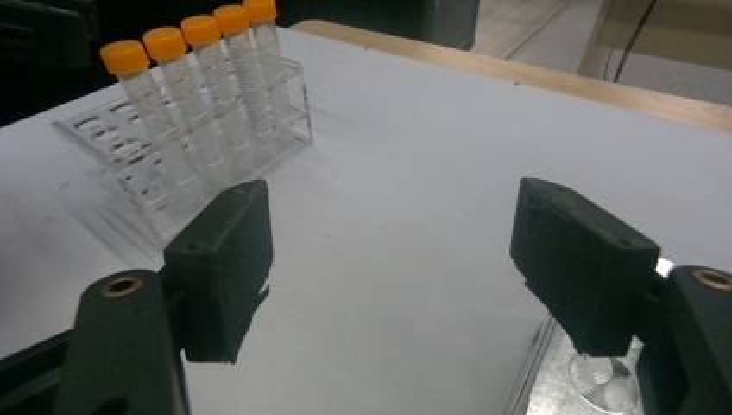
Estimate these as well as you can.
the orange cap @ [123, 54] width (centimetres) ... 2
